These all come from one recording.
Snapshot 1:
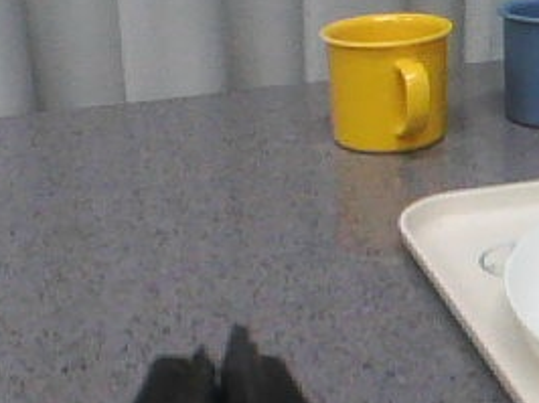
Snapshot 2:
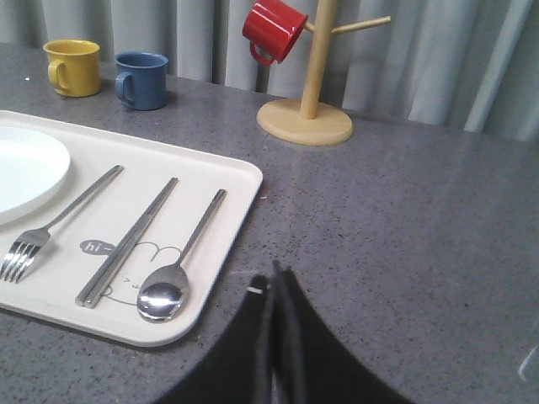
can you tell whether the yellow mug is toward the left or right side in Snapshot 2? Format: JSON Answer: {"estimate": "left"}
